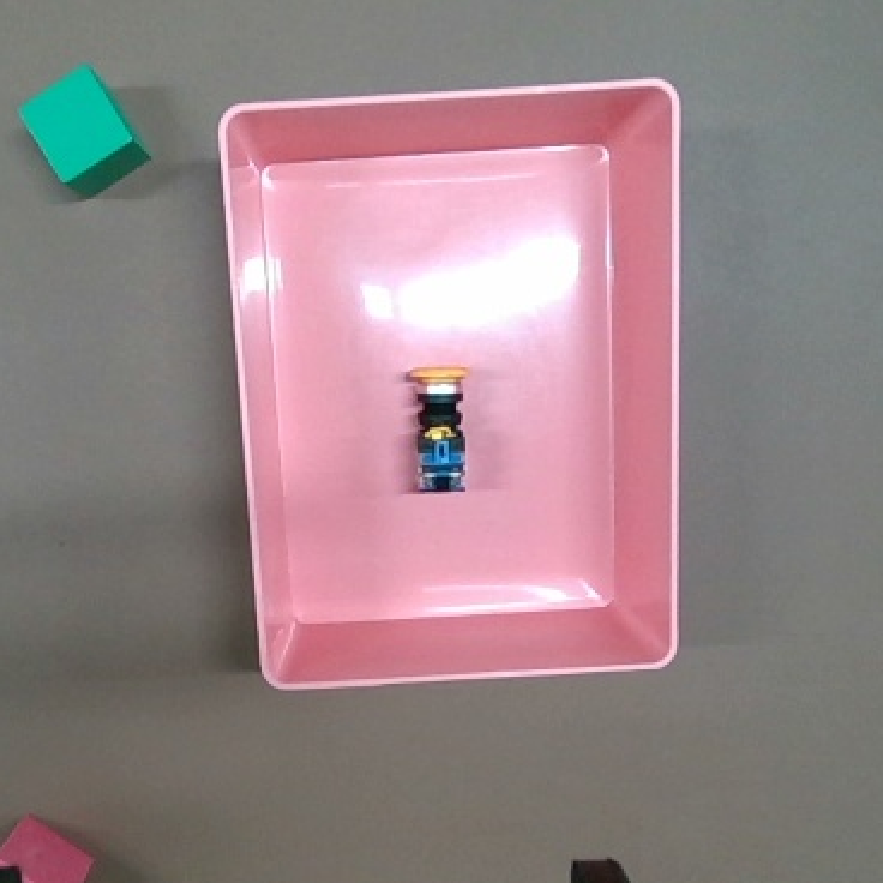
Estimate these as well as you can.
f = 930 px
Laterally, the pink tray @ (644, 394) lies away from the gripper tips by 7.1 in to the right.
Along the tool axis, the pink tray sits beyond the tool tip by 15.5 in.
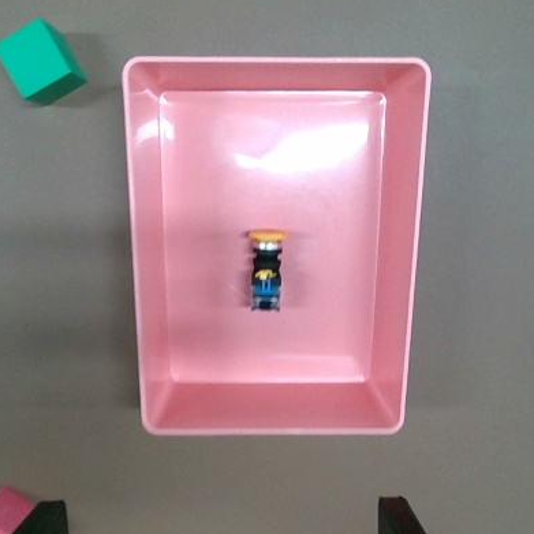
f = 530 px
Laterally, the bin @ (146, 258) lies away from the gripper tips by 3.4 in to the left.
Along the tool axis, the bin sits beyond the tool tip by 12.8 in.
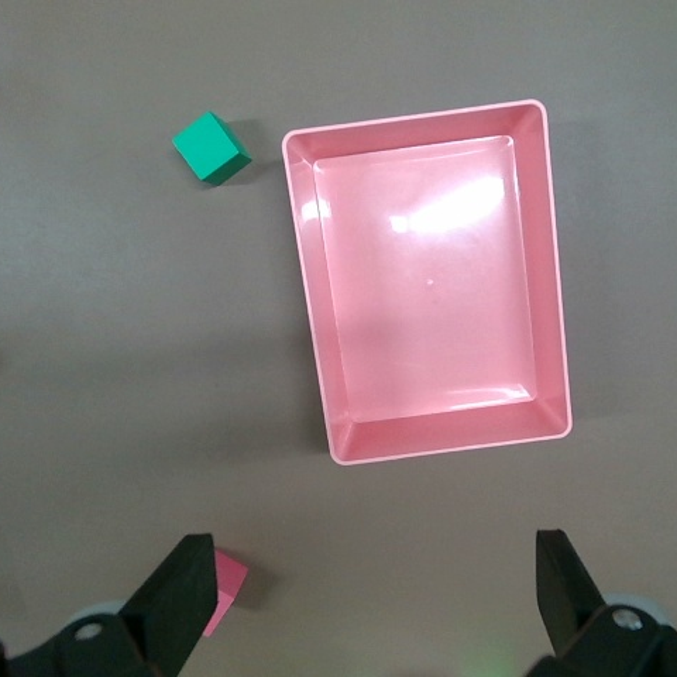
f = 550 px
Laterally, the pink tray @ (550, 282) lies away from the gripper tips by 5.8 in to the right.
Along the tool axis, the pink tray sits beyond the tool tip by 14.7 in.
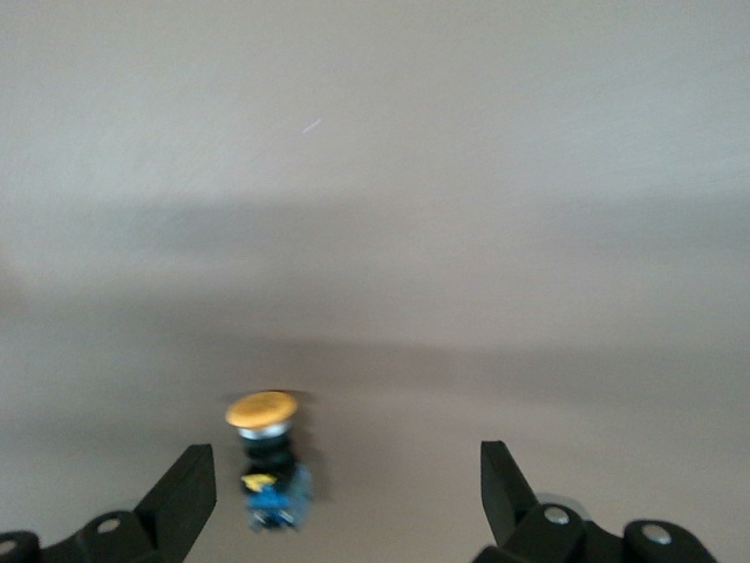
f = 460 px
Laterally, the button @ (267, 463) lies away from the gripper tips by 2.1 in to the left.
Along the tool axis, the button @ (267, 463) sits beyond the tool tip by 3.8 in.
